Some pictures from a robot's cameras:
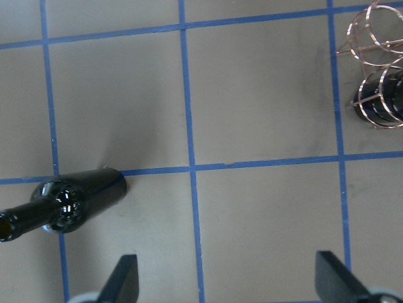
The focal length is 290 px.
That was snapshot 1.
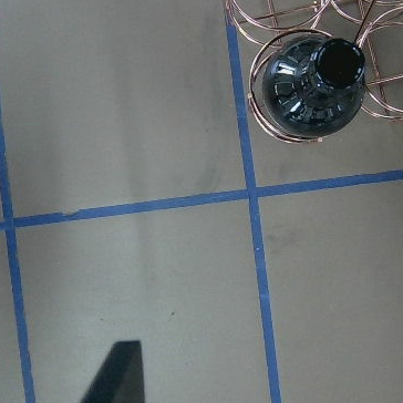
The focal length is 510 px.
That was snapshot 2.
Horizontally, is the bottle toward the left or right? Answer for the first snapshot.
left

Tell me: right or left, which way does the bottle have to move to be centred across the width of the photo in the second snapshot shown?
left

